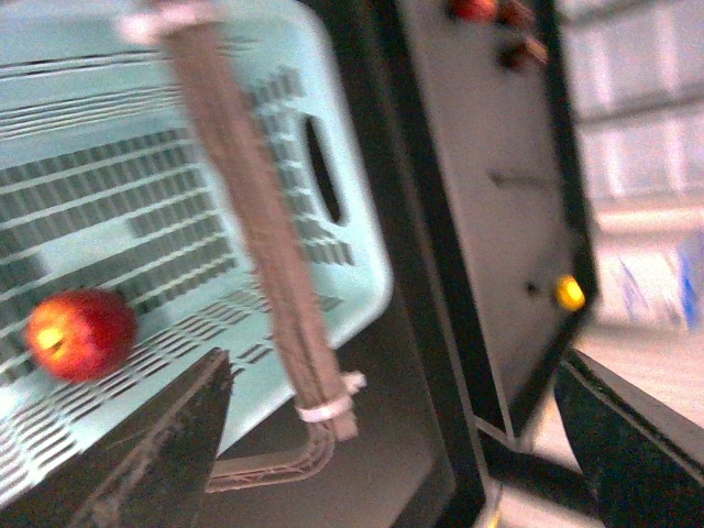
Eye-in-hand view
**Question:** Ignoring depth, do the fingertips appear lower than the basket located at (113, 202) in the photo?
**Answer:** yes

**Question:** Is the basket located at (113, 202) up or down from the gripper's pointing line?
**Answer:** down

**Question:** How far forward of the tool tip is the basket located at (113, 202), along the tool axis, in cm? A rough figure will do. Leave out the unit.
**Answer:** 33

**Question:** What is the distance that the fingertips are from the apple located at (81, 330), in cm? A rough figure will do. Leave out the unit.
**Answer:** 35

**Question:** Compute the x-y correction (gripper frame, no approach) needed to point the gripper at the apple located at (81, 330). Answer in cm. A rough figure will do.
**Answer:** 23 left; 16 down

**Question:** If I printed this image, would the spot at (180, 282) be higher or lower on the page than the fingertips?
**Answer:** higher

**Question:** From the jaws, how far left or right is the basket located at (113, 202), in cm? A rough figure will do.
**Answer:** 24 left

